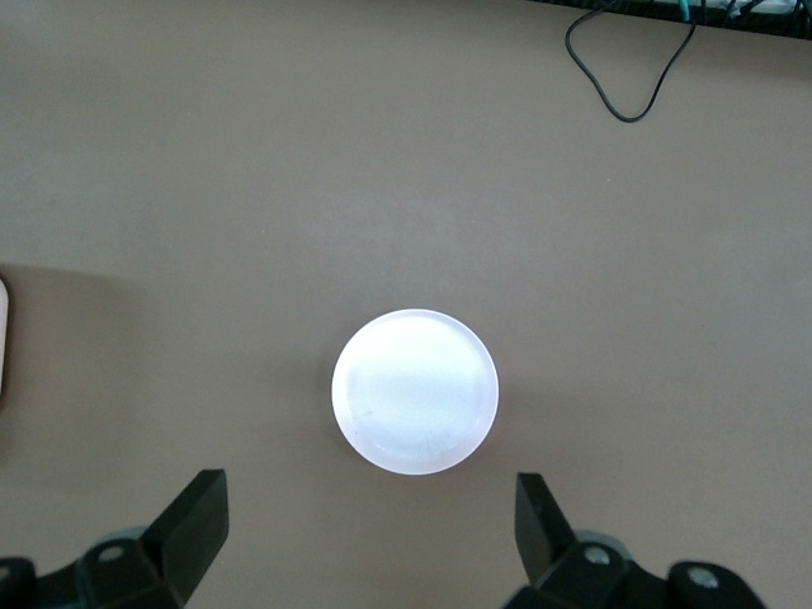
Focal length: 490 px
**Question:** The white plate at (416, 390): left or right of the hand? Format: JSON
**Answer:** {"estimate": "right"}

**Question:** Where along the depth axis is the white plate at (416, 390), counting from the camera in meters? Format: JSON
**Answer:** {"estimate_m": 0.553}

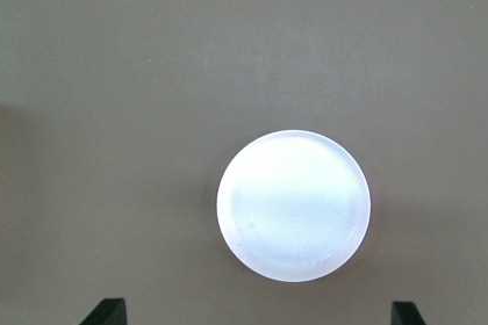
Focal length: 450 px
**Question:** The pink plate at (294, 204): left or right of the hand? Format: JSON
**Answer:** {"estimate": "right"}

**Question:** Where along the depth axis is the pink plate at (294, 204), counting from the camera in meters? Format: JSON
**Answer:** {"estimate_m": 0.551}

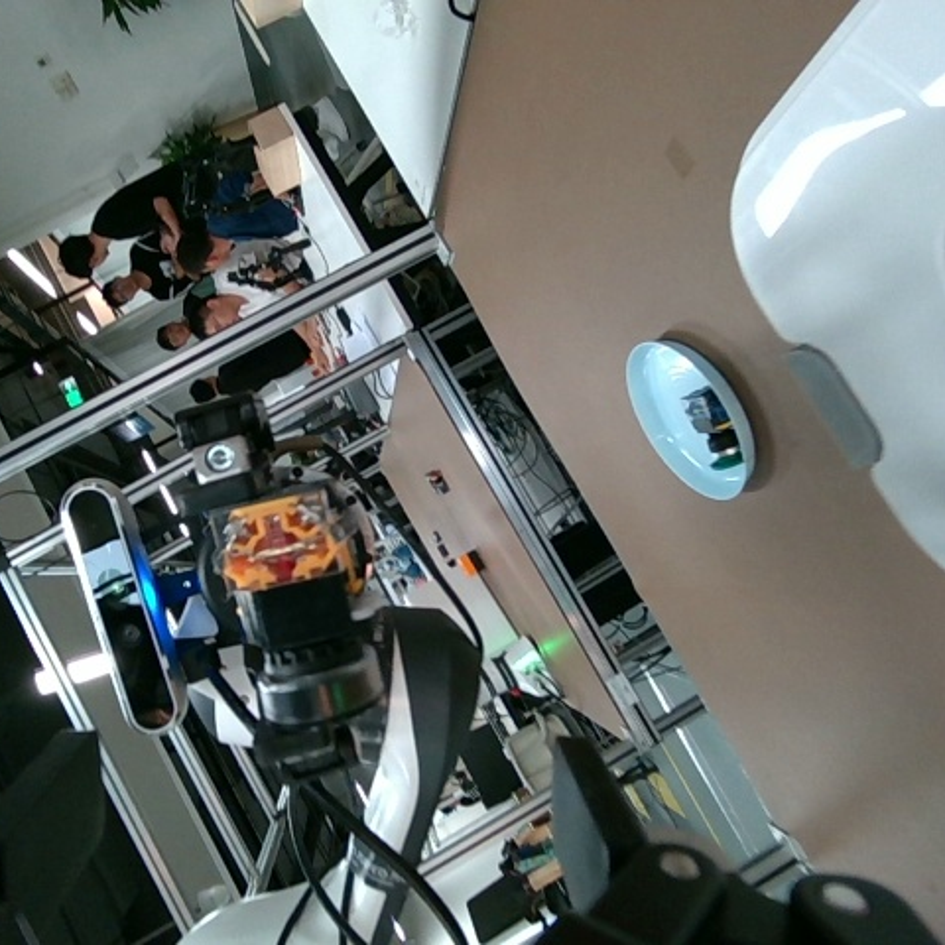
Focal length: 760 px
**Question:** The small orange-tan boxy switch at (282, 544): left or right of the hand? Format: JSON
**Answer:** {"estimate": "left"}

**Question:** Where along the depth axis is the white lidded container at (912, 298), counting from the camera in meters? Format: JSON
**Answer:** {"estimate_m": 0.286}

